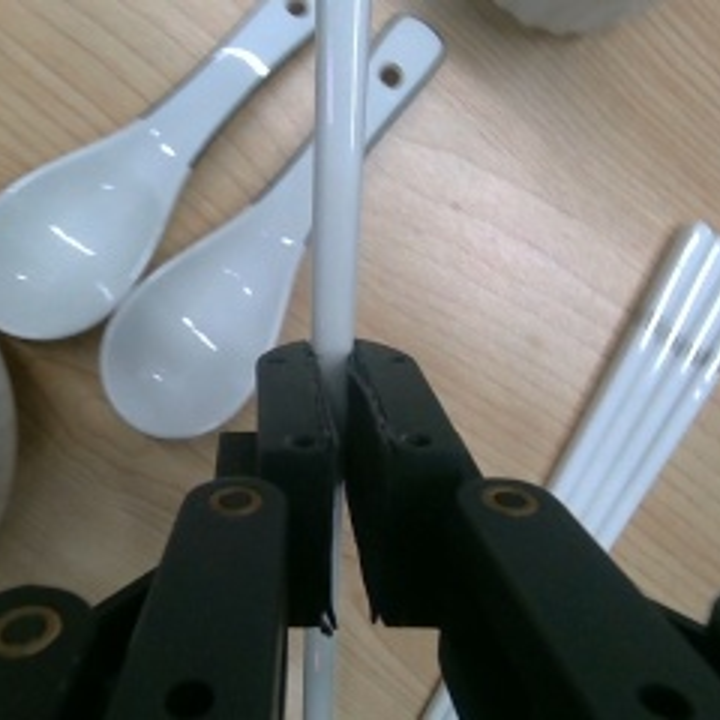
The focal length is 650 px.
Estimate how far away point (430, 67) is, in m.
0.177
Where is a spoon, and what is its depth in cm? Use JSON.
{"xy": [64, 238], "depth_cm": 17.7}
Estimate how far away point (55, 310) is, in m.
0.174
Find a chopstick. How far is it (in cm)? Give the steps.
Location: (712, 292)
Edge pixels: (615, 361), (696, 412)
Size in the image = sqrt((696 - 615)^2 + (412 - 361)^2) = 96 px
True size ≈ 3.0 cm
Depth = focal length * true size / size in the image = 650 * 3.0 / 96 = 20.3 cm
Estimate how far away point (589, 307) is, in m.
0.195
